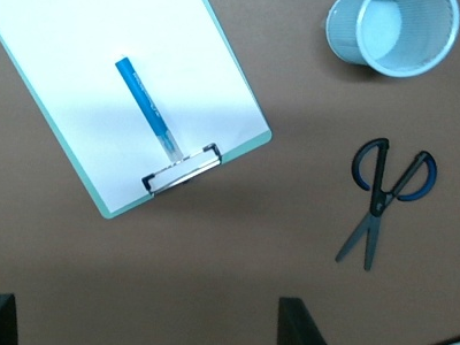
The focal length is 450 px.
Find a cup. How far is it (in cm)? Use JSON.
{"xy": [397, 27], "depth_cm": 46.9}
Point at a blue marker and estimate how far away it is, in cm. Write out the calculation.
Position in the image: (125, 69)
Endpoints: (121, 61), (179, 161)
Size in the image = √((179 − 121)² + (161 − 61)²) = 116 px
Actual size ≈ 13.0 cm
Depth = focal length × actual size ÷ size in the image = 450 × 13.0 ÷ 116 = 50.4 cm
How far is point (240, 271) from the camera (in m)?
0.548
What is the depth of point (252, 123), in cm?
50.6
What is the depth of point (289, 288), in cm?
55.1
